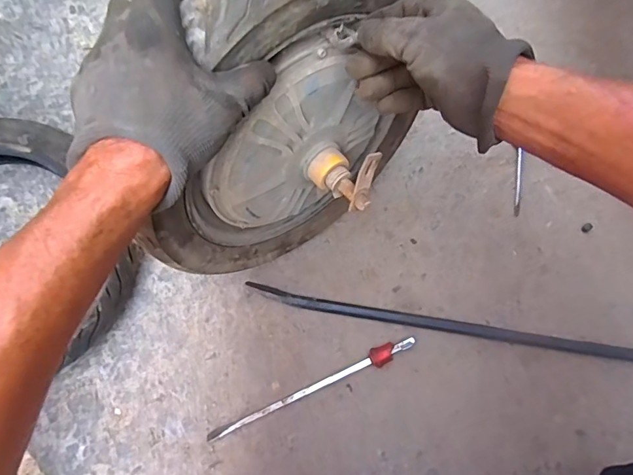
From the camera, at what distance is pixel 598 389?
560 millimetres

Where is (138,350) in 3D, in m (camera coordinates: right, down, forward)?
(-0.224, 0.142, 0.576)

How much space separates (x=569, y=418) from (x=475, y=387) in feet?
0.396

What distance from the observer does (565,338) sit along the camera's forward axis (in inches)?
22.87

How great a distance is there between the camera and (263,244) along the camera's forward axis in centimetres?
53.0

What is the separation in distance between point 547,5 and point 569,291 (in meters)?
0.441

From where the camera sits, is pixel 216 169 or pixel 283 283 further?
pixel 283 283

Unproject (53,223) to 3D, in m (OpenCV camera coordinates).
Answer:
(-0.131, -0.007, 0.228)

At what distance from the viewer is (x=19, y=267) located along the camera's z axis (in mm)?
214

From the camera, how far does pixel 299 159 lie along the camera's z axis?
41.8cm

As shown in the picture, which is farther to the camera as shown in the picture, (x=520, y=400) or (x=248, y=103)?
(x=520, y=400)

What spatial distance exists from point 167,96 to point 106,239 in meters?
0.087

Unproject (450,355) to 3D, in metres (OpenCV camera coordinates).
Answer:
(0.169, 0.148, 0.568)

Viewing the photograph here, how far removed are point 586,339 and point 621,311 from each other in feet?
0.203

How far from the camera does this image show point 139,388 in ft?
1.856

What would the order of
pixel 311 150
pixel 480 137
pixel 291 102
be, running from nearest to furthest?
pixel 480 137 < pixel 291 102 < pixel 311 150

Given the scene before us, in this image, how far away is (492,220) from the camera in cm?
61.4

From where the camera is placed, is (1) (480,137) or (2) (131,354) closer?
(1) (480,137)

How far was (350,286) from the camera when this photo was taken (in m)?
0.596

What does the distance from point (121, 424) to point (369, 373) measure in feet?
1.011

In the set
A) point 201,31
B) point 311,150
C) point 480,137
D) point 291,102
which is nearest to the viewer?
point 201,31

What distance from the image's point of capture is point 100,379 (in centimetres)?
56.8

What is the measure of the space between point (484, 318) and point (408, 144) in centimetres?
25.9
